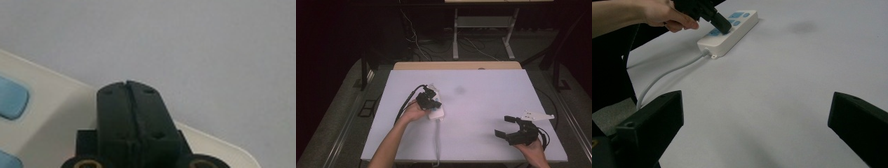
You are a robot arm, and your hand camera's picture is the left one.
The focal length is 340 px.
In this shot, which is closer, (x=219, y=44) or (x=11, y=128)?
(x=11, y=128)

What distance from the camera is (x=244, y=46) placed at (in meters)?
0.172

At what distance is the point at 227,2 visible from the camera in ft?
0.585

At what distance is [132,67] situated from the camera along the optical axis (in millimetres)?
153

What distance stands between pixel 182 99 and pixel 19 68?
73 millimetres

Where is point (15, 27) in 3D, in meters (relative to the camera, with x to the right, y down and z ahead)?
(-0.059, -0.025, 0.146)

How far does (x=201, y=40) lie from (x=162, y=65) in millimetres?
24

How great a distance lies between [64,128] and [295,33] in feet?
0.421

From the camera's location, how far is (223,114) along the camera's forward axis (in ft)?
0.514

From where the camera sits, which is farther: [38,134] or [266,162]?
[266,162]

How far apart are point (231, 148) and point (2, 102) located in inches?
3.07

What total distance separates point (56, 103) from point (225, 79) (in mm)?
83

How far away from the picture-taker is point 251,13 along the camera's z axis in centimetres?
18.0

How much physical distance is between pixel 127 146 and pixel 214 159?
19 mm

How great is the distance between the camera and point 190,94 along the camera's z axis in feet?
0.513

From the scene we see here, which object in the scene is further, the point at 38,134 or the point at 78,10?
the point at 78,10

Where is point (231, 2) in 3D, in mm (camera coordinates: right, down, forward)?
(40, -40, 179)

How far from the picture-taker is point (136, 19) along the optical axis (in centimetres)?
16.2

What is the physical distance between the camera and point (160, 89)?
15.3 cm

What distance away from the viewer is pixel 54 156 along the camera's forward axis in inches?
4.10

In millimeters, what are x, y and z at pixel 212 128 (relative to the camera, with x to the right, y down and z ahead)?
(27, 19, 153)
